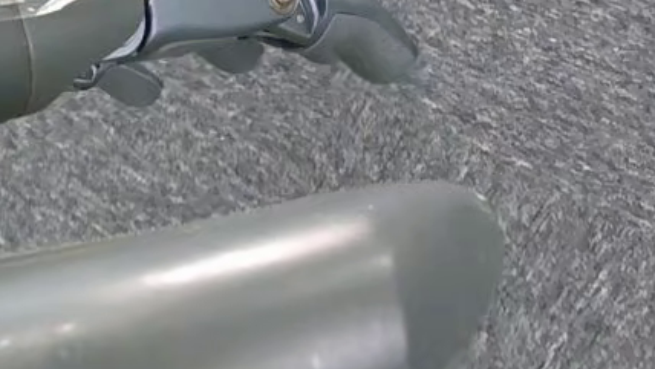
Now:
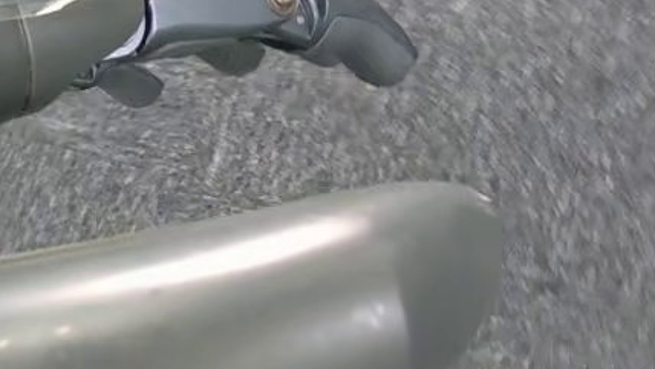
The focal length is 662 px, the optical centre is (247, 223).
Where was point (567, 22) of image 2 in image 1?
out of view
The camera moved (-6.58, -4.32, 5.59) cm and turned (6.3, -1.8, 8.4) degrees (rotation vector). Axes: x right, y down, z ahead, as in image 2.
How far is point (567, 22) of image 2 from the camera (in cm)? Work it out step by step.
Same point in image 1: out of view, so can't triangulate
Estimated depth ≈ 53.2 cm
